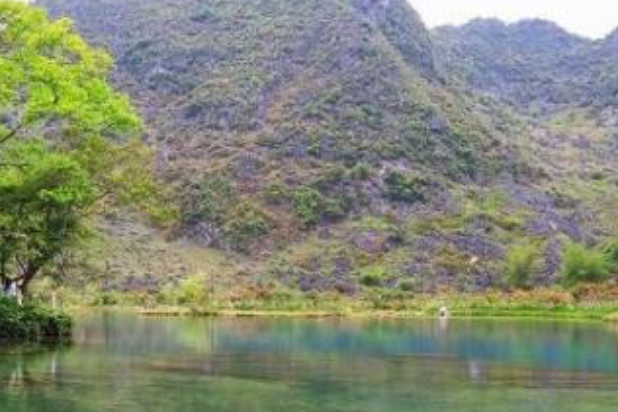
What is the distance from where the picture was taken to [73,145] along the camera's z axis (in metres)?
29.7

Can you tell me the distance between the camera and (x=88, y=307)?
2871 inches

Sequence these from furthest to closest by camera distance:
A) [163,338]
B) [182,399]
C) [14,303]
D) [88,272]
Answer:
1. [88,272]
2. [163,338]
3. [14,303]
4. [182,399]

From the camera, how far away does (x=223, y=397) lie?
14.3 m

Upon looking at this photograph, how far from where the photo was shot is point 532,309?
67.9 m

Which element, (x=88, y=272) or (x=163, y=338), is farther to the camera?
(x=88, y=272)

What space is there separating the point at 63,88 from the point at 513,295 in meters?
53.8

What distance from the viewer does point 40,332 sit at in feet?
84.5

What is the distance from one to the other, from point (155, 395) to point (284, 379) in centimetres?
398

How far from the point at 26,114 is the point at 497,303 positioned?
52.0 metres

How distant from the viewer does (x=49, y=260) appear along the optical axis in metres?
29.3

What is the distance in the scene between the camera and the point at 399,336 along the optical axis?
37036 millimetres

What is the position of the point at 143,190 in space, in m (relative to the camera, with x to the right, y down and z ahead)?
(-5.50, -0.51, 29.77)

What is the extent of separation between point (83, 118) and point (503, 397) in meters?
16.4

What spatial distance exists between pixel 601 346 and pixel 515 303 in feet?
128

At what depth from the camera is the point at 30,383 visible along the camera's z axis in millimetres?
14949

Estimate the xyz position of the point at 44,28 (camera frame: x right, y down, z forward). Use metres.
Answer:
(-7.46, -4.99, 25.40)

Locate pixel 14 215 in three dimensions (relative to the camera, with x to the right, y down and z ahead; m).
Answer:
(-9.35, 0.30, 28.10)

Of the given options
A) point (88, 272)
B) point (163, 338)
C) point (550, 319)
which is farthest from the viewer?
point (550, 319)

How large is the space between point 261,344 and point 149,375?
12.0 m

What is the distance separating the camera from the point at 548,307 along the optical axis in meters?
67.6

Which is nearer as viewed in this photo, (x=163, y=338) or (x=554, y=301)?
(x=163, y=338)

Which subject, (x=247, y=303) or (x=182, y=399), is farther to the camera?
(x=247, y=303)
